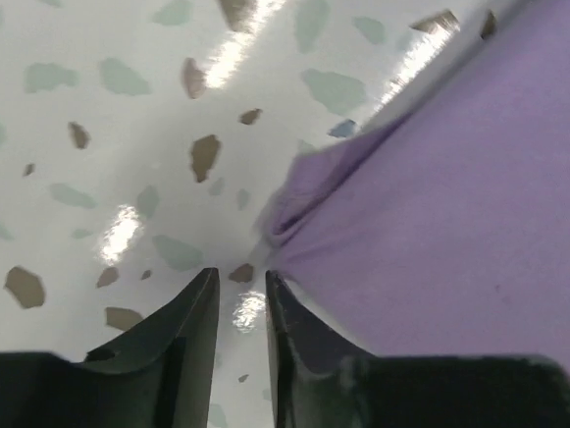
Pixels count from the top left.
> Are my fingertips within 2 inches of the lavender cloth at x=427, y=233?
no
